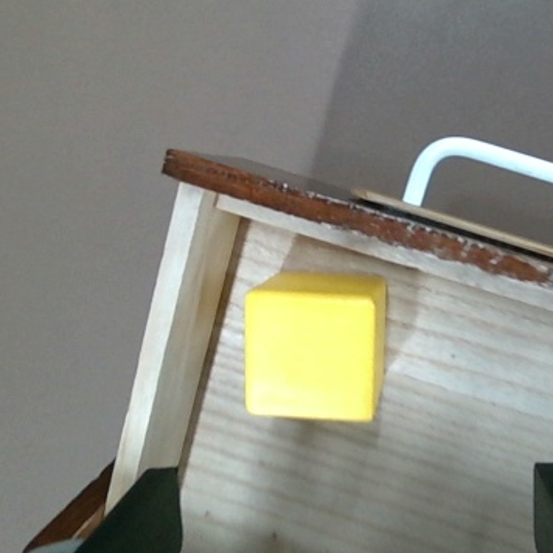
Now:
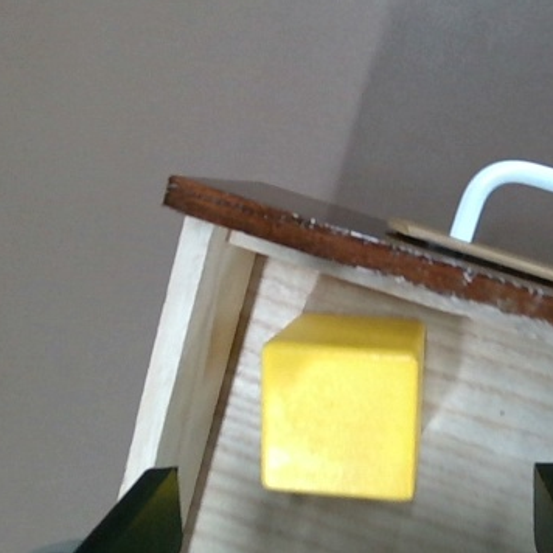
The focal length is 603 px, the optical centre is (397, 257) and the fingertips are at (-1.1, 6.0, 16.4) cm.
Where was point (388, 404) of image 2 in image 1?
[351, 342]
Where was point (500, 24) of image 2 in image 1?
[459, 17]
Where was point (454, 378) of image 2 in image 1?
[411, 326]
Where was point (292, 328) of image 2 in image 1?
[271, 281]
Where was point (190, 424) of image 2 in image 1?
[184, 366]
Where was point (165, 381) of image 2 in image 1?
[163, 324]
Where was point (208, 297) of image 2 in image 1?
[199, 254]
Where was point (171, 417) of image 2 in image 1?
[169, 355]
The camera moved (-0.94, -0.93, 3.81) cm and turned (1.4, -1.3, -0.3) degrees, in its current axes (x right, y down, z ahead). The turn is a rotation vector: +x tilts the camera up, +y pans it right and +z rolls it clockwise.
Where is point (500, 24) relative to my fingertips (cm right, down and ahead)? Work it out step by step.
Same point in image 1: (459, 17)
Lens distortion: small
With the camera's turn undone = (459, 17) rotated by (-1.4, 1.3, 0.3) degrees = (473, 34)
Disparity in x = 473 − 500 = -27 px
Pixels from centre = 473 − 397 = 76 px
Depth = (focal length × move right − pixels from centre × move ahead) ÷ disparity = (603 × (-0.94) − 76 × 3.81) ÷ (-27) = (-566.82 − 289.56) ÷ (-27) = -856.38 ÷ (-27) = 31.7 cm
Right of the camera = (x − centre x) × depth ÷ focal length = (500 − 397) × 31.7 ÷ 603 = 5.4 cm
Down from the camera = (y − centre y) × depth ÷ focal length = (24 − 257) × 31.7 ÷ 603 = -12.2 cm
From the fingertips = (right, down, depth) − fingertips = (5.4, -12.2, 31.7) − (-1.1, 6.0, 16.4) = (6.5, -18.2, 15.3) cm
If I closed now, would that point be between the fingertips? no
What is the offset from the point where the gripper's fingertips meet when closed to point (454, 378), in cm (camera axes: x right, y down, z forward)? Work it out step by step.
Same point in image 1: (411, 326)
Lens distortion: small
With the camera's turn undone = (411, 326) rotated by (-1.4, 1.3, 0.3) degrees = (424, 341)
Disparity in y = 341 − 378 = -37 px
Pixels from centre = 341 − 257 = 84 px
Depth = (focal length × move down − pixels from centre × move ahead) ÷ disparity = (603 × (-0.93) − 84 × 3.81) ÷ (-37) = (-560.79 − 320.04) ÷ (-37) = -880.83 ÷ (-37) = 23.8 cm
Right of the camera = (x − centre x) × depth ÷ focal length = (454 − 397) × 23.8 ÷ 603 = 2.2 cm
Down from the camera = (y − centre y) × depth ÷ focal length = (378 − 257) × 23.8 ÷ 603 = 4.8 cm
From the fingertips = (right, down, depth) − fingertips = (2.2, 4.8, 23.8) − (-1.1, 6.0, 16.4) = (3.3, -1.2, 7.4) cm
If I closed now, would that point be between the fingertips? no
